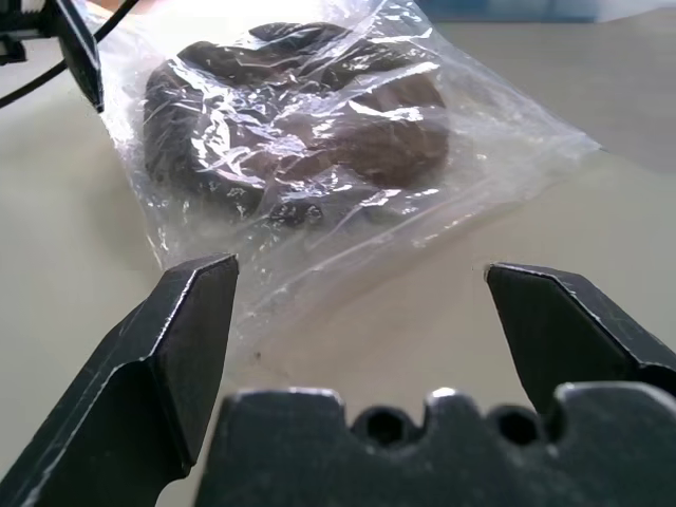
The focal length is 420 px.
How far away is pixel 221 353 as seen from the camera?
8.7 centimetres

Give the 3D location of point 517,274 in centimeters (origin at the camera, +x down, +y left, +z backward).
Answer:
(0.4, -3.9, -8.9)

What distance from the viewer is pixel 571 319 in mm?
71

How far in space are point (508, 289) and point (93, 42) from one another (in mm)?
235

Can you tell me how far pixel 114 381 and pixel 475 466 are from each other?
47mm

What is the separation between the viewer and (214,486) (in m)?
0.043

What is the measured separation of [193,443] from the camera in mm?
68

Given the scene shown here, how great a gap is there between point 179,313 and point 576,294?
0.067m

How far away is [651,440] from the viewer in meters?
0.046

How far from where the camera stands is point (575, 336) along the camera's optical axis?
7.1 centimetres

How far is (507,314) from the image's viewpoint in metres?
0.095

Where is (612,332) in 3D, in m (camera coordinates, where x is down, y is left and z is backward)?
(0.012, -0.043, -0.064)

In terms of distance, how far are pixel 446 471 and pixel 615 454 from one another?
0.019m

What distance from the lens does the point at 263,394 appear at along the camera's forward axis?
0.054 metres

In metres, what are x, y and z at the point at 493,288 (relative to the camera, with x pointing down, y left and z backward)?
(0.009, -0.039, -0.101)

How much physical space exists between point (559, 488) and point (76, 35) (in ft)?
0.869

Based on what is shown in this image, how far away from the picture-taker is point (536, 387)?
0.275ft
